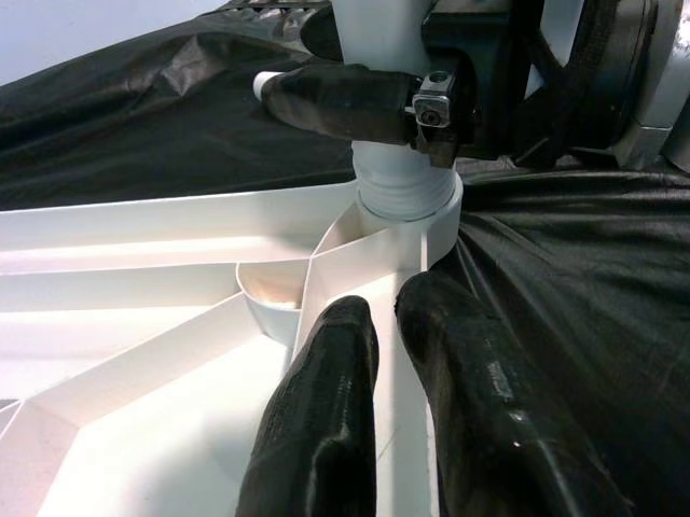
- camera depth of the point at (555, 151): 14 centimetres.
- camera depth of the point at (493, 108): 13 centimetres.
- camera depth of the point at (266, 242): 25 centimetres.
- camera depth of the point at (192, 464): 16 centimetres.
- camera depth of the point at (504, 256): 21 centimetres.
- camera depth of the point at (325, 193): 22 centimetres.
